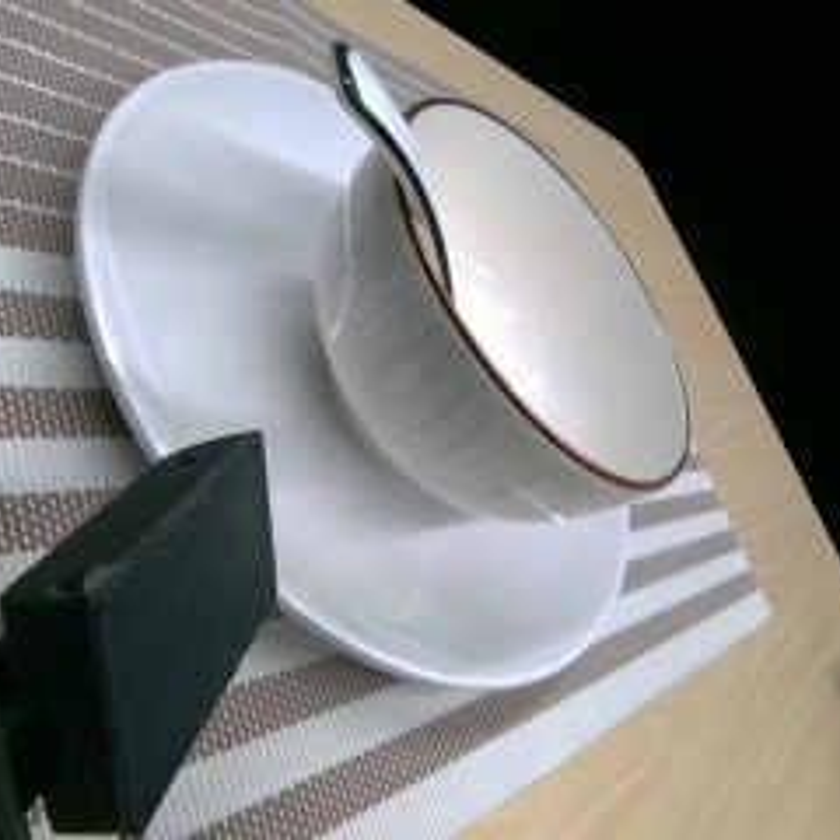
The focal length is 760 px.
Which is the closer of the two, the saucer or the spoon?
the spoon

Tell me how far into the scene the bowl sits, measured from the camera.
15.2 centimetres

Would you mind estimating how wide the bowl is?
9.9 centimetres

